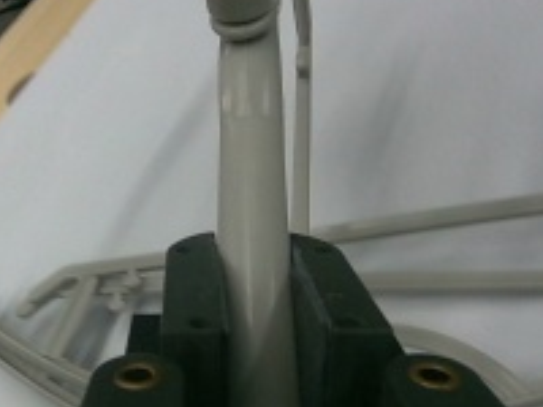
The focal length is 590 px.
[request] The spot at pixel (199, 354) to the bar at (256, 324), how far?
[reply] 19 millimetres
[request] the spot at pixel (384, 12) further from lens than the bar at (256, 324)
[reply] yep
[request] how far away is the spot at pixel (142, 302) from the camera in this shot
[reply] 318 millimetres
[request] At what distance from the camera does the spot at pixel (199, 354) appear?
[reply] 77 millimetres
